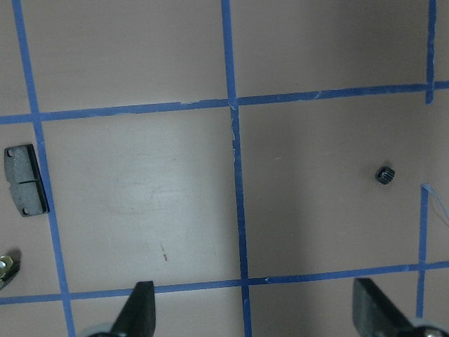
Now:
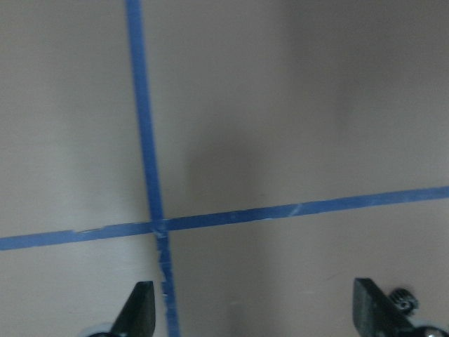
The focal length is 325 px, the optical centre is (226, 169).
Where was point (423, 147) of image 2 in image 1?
[398, 57]
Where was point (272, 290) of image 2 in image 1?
[301, 150]
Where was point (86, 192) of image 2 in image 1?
[191, 77]
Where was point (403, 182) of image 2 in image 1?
[385, 80]
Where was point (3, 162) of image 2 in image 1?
[145, 56]
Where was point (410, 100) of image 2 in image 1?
[389, 26]
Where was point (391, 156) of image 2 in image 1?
[378, 62]
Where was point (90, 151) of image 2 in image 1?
[196, 51]
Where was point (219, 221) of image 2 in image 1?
[270, 100]
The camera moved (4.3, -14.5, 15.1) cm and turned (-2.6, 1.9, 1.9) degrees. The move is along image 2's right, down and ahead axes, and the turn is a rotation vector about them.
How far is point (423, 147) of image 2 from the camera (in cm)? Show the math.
In image 1: (398, 57)
Lens distortion: small
With the camera's turn undone = (398, 57) rotated by (2.6, -1.9, -1.9) degrees = (383, 37)
Disparity in y = 37 − 147 = -110 px
Pixels from centre = 37 − 169 = -132 px
Depth = (focal length × move down − pixels from centre × move ahead) ÷ disparity = (325 × (-14.5) − (-132) × 15.1) ÷ (-110) = (-4712.5 − (-1993.2)) ÷ (-110) = -2719.3 ÷ (-110) = 24.7 cm
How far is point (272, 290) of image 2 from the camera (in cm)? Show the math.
In image 1: (301, 150)
Lens distortion: small
With the camera's turn undone = (301, 150) rotated by (2.6, -1.9, -1.9) degrees = (289, 133)
Disparity in y = 133 − 290 = -157 px
Pixels from centre = 133 − 169 = -36 px
Depth = (focal length × move down − pixels from centre × move ahead) ÷ disparity = (325 × (-14.5) − (-36) × 15.1) ÷ (-157) = (-4712.5 − (-543.6)) ÷ (-157) = -4168.9 ÷ (-157) = 26.6 cm
